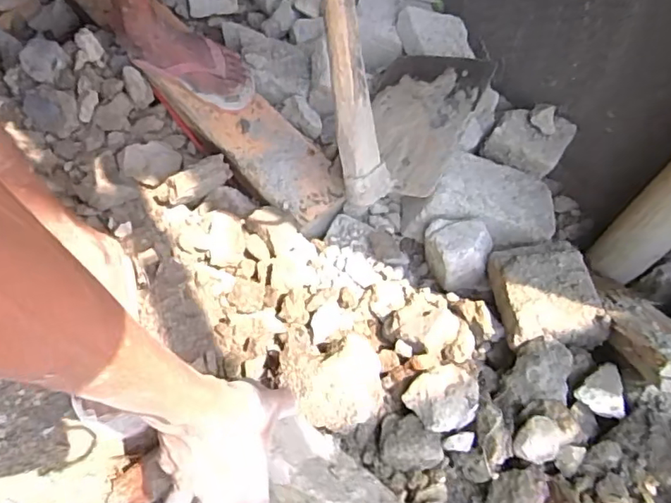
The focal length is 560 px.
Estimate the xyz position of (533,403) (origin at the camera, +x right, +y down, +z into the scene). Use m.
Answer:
(0.203, 0.156, 0.587)

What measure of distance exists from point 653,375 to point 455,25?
0.650m

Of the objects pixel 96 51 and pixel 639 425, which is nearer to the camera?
pixel 639 425

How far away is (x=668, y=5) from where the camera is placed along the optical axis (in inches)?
24.83

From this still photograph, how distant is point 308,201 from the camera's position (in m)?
0.831

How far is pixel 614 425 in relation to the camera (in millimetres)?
587

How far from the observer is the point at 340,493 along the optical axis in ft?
1.481

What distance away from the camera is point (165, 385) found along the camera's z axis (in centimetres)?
32.0

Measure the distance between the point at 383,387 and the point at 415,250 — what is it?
282 millimetres

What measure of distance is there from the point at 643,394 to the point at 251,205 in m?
0.578

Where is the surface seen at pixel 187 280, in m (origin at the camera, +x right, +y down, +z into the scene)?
(-0.193, 0.038, 0.717)

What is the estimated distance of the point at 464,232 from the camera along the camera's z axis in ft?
2.407

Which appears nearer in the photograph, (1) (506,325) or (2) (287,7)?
(1) (506,325)

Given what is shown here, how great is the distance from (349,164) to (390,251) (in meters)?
0.137

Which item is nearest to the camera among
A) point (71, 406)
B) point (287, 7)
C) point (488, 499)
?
point (488, 499)

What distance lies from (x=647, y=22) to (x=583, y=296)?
32.0 cm

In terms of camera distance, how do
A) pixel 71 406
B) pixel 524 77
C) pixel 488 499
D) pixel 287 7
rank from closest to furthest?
1. pixel 488 499
2. pixel 71 406
3. pixel 524 77
4. pixel 287 7

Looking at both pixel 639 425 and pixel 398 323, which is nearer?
pixel 639 425

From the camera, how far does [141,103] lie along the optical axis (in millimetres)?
944

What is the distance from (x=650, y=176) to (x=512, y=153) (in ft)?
0.592

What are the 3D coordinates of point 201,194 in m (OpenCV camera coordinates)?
(-0.203, -0.087, 0.837)

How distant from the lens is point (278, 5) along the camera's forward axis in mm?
1062

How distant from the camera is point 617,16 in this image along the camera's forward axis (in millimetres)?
695
